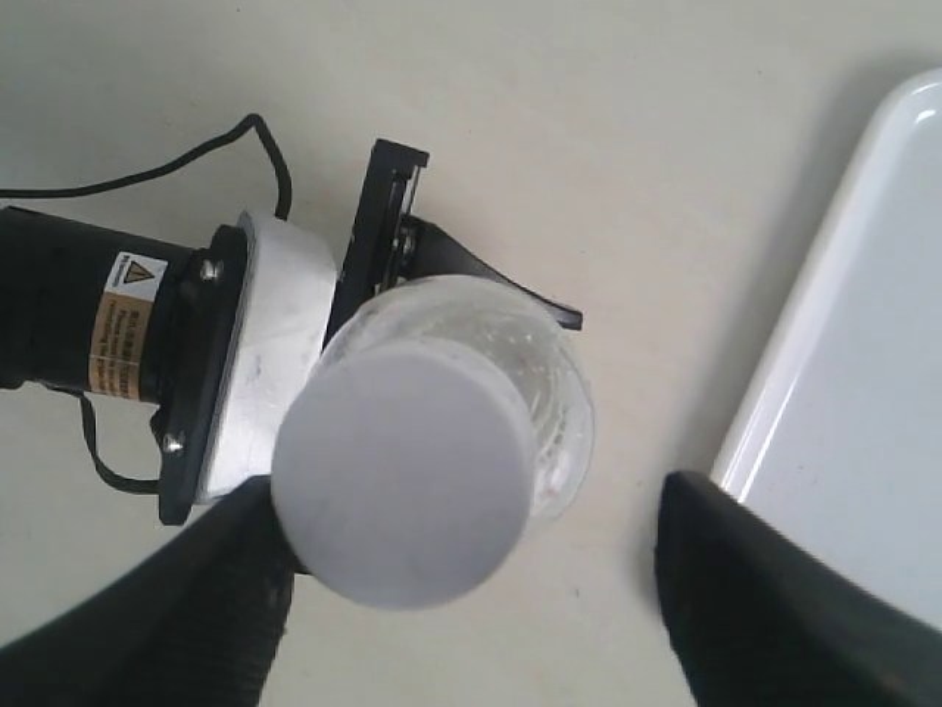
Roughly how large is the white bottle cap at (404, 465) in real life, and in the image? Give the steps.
Physical size ≈ 3.7 cm
Edges: (404, 340), (404, 607)
Size in the image = 607 − 340 = 267 px
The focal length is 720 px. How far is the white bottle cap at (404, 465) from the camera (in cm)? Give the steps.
Distance = focal length × physical size / size in the image = 720 × 3.7 / 267 = 10.0 cm
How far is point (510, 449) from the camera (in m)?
0.099
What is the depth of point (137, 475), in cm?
36.6
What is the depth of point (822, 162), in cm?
30.2
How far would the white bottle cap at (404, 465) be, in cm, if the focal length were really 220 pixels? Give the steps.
Distance = focal length × physical size / size in the image = 220 × 3.7 / 267 = 3.0 cm
